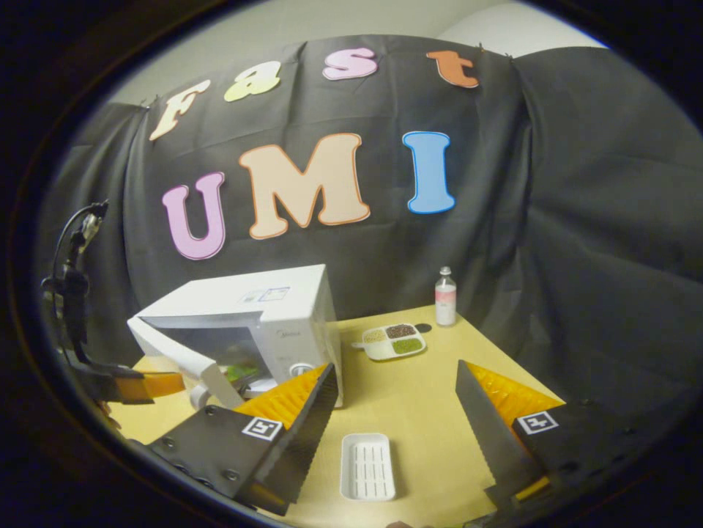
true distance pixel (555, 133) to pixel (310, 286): 0.92 m
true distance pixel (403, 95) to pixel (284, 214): 0.56 m
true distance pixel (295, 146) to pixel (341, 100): 0.22 m
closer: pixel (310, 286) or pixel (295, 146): Pixel (310, 286)
